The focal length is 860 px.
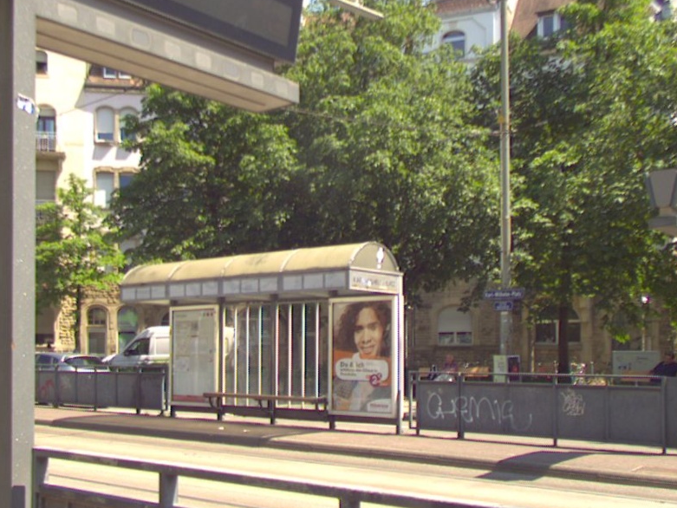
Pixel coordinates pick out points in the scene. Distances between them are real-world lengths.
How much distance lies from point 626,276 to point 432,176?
8.13 metres

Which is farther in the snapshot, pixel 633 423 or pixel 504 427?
pixel 504 427

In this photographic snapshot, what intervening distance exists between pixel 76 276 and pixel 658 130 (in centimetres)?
2660

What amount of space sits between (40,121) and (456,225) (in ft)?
70.3

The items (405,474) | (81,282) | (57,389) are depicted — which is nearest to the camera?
(405,474)

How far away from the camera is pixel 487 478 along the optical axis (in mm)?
10070

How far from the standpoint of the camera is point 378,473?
10393mm

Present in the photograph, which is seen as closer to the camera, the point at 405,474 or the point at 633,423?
the point at 405,474

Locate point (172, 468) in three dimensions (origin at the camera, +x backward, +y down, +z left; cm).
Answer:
(-1066, 264, 211)

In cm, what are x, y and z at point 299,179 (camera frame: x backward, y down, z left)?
(-2598, -215, 120)

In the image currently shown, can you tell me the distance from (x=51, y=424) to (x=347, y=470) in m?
7.57

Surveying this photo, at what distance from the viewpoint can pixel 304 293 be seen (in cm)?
1304

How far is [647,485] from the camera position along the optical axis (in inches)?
366

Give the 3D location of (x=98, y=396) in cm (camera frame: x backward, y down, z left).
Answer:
(-1787, 293, 513)

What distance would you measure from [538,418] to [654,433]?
150 cm

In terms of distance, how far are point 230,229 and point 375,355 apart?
1724cm

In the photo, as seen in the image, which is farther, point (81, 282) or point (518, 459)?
point (81, 282)

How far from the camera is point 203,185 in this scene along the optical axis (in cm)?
2944

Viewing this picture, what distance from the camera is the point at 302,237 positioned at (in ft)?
88.0

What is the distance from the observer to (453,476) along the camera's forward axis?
1019 centimetres

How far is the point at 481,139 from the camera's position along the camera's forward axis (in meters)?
23.5

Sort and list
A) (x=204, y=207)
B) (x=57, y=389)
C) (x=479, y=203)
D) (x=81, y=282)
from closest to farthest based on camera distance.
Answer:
(x=57, y=389) → (x=479, y=203) → (x=204, y=207) → (x=81, y=282)

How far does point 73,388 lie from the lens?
18327 mm
